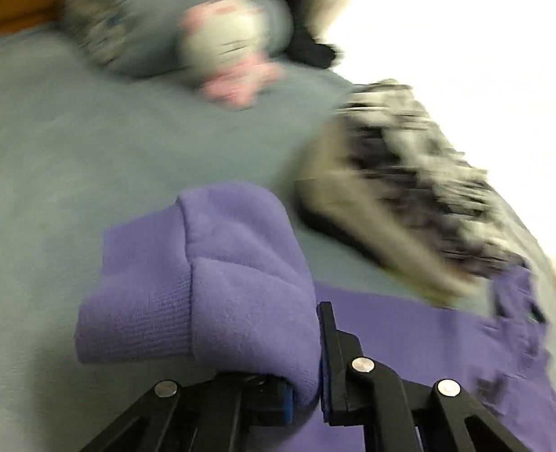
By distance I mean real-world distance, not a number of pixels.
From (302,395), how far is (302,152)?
16.02 inches

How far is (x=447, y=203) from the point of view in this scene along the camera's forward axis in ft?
0.806

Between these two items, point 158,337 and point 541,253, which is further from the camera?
point 541,253

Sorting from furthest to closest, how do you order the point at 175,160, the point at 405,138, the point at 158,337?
1. the point at 175,160
2. the point at 405,138
3. the point at 158,337

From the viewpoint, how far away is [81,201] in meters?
0.212

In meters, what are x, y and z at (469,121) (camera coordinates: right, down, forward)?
(0.819, -0.471, 0.944)

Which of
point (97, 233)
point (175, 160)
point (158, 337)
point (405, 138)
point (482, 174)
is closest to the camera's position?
point (158, 337)

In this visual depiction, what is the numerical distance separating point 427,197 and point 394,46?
107.1cm

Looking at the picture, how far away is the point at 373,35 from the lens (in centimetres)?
95.5

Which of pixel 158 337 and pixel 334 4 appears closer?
pixel 158 337

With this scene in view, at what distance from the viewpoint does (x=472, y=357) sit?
0.854 feet

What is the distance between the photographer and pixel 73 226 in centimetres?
19.2

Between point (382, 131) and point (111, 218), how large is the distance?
25.7cm

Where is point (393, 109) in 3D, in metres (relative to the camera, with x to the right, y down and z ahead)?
(0.128, -0.135, 0.279)

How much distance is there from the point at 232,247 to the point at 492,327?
0.444 meters

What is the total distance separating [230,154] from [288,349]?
1.048 feet

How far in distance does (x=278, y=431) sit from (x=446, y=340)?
0.226 metres

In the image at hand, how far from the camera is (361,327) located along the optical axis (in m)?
0.242

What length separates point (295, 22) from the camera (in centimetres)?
83.0

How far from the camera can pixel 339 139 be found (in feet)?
0.897

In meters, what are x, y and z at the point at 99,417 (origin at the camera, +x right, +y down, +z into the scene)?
(-0.111, 0.111, 0.112)

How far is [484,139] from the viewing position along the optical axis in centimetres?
94.0

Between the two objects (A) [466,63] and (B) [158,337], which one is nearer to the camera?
(B) [158,337]
